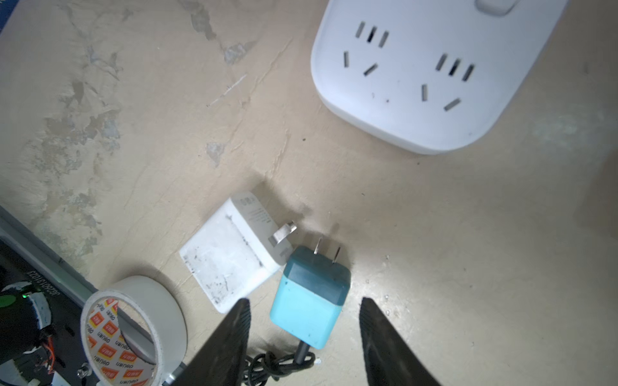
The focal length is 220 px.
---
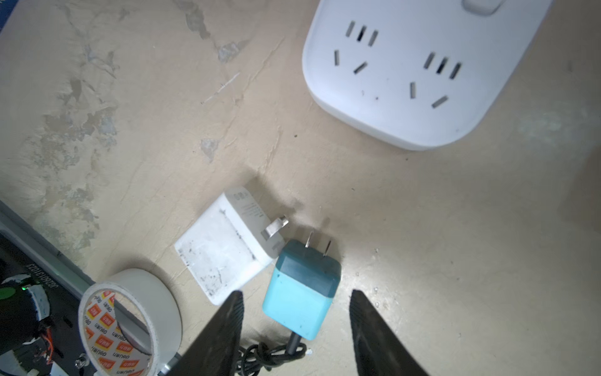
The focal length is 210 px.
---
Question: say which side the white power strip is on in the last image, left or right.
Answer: right

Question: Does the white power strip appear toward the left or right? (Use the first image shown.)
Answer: right

